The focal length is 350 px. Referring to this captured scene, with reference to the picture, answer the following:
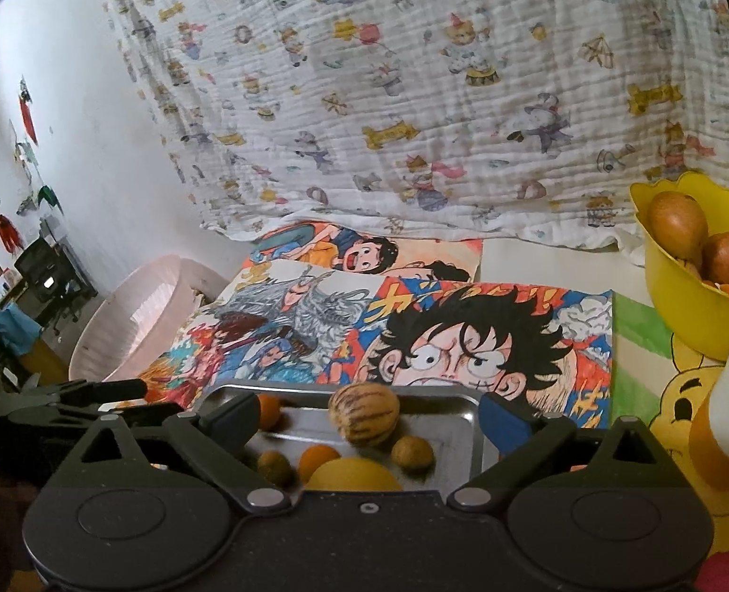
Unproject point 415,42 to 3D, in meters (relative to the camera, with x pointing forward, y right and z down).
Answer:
(0.306, 0.053, -0.274)

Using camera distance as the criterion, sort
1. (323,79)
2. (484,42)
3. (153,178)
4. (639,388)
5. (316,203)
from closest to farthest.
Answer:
(639,388)
(484,42)
(323,79)
(316,203)
(153,178)

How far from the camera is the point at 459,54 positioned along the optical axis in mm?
294

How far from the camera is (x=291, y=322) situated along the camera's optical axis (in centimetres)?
42.5

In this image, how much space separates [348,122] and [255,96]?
17.3cm

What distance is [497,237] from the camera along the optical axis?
16.65 inches

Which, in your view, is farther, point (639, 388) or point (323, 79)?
point (323, 79)

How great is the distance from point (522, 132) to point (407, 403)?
0.30 metres

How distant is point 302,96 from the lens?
0.42m

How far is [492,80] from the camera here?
0.976 feet

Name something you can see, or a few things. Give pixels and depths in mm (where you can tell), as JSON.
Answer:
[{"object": "yellow bowl", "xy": [687, 311]}, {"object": "metal tray", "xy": [465, 410], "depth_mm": 262}, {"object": "pink basin", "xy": [130, 325], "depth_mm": 1127}, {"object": "yellow lemon", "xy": [354, 476], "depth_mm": 197}, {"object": "striped melon", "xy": [364, 414], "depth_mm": 243}]

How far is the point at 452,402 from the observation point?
0.27 meters

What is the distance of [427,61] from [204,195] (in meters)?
0.57

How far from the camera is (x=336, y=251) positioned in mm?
509

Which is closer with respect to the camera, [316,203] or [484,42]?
[484,42]

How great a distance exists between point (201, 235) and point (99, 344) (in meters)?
0.61

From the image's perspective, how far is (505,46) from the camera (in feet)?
0.87

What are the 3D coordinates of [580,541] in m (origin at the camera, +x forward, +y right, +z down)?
(0.037, 0.034, 0.038)
